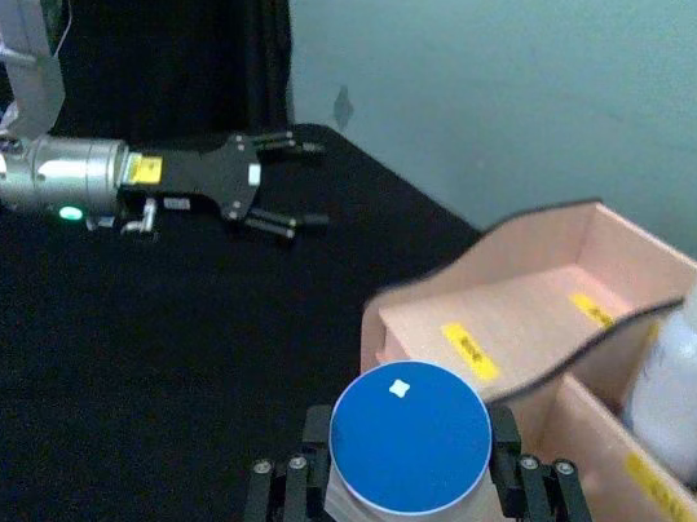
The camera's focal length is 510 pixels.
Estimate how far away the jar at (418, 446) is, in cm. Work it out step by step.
True span ≈ 4.5 cm
Endpoints: (330, 446), (490, 446)
Apparent span = 490 - 330 = 160 px
Distance from the camera = focal length * true span / apparent span = 510 * 4.5 / 160 = 14.3 cm
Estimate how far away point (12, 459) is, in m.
0.326
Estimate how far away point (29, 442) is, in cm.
33.6
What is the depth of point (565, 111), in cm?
46.4
